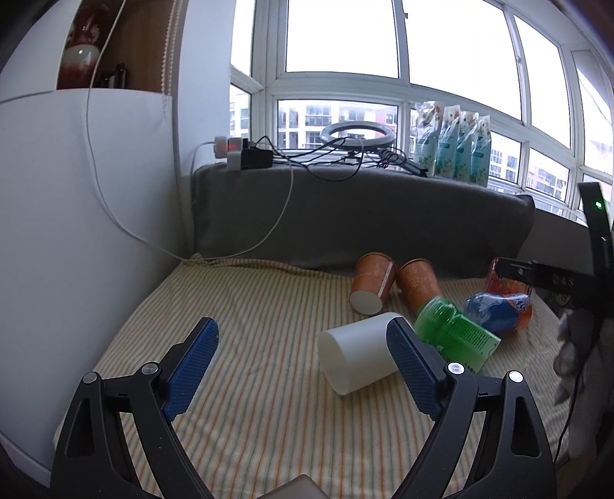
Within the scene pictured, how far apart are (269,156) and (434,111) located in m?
0.460

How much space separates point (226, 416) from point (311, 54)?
4.529 feet

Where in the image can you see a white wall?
[77,230]

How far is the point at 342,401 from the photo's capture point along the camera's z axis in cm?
21.5

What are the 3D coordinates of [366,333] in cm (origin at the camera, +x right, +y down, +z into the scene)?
(6.4, 7.7, 22.0)

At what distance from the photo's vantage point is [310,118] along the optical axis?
1.072 meters

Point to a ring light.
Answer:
(357, 134)

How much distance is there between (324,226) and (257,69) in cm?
100.7

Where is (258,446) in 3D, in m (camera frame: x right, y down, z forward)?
(-0.042, 0.179, 0.165)

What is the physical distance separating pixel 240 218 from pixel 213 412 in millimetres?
372

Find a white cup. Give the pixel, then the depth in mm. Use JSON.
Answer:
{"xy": [355, 355], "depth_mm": 199}

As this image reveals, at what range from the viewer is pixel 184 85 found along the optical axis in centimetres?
39.9

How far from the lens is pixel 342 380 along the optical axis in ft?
0.671

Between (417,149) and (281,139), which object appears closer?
(417,149)

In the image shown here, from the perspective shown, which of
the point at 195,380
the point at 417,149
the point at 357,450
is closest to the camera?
the point at 195,380

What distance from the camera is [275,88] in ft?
3.152

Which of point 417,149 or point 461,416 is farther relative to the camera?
point 417,149

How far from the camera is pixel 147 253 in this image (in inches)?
15.88

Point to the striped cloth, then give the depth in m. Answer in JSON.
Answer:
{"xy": [250, 307], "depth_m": 0.359}

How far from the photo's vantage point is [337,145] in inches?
24.88

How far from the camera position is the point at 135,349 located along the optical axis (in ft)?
0.824
